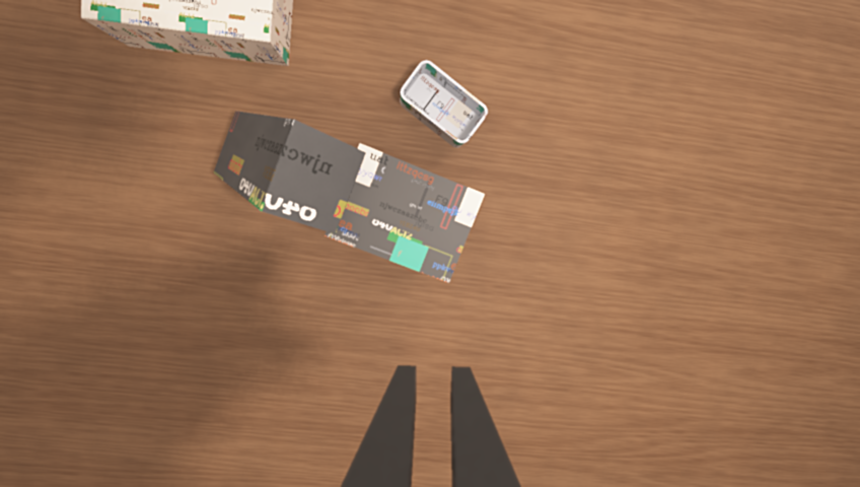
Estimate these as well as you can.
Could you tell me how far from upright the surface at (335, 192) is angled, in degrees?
About 58 degrees.

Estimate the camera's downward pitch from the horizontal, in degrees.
About 83 degrees.

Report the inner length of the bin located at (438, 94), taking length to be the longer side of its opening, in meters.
About 0.066 metres.

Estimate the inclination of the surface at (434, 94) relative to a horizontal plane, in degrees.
About 0 degrees.

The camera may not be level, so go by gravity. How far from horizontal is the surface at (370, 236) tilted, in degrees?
About 0 degrees.

